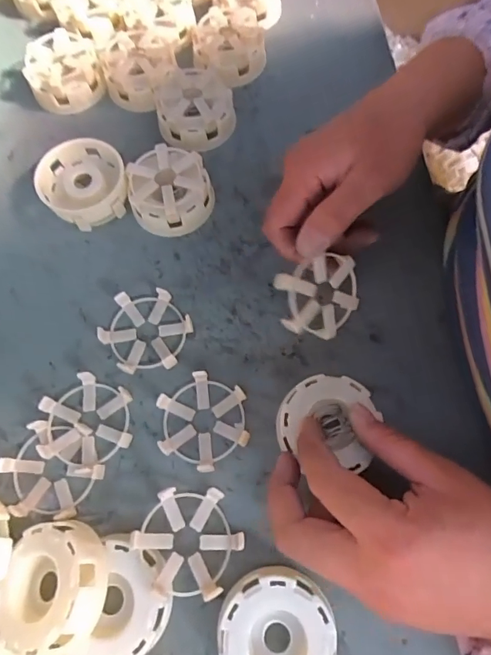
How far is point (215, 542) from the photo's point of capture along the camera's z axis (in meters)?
0.26

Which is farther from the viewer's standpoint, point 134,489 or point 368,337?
point 368,337

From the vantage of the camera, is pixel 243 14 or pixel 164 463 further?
pixel 243 14

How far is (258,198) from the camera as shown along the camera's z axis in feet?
1.13

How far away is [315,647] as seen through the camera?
22.8 centimetres

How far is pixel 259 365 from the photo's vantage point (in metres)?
0.30

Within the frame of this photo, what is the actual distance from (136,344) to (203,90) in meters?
0.22

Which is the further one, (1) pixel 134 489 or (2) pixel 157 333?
(2) pixel 157 333

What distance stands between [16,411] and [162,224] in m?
0.17

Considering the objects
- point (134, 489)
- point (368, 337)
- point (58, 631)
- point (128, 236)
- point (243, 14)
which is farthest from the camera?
point (243, 14)

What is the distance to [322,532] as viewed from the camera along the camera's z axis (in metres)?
0.21

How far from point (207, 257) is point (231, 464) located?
0.512 ft

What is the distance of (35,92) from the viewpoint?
37.5 centimetres

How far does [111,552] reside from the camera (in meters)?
0.24

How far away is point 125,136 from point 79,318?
6.91 inches

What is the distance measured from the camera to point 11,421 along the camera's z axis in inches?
11.45

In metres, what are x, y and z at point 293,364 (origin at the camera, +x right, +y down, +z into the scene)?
(0.034, 0.027, 0.300)

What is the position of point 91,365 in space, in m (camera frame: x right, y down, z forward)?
(-0.112, 0.028, 0.305)

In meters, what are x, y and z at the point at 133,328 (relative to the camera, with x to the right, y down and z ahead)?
(-0.083, 0.001, 0.311)

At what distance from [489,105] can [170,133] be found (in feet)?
0.79

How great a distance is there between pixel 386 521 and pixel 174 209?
9.58 inches

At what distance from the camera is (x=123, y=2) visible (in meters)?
0.40

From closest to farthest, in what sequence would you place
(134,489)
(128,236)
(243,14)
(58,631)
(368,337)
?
(58,631) < (134,489) < (368,337) < (128,236) < (243,14)
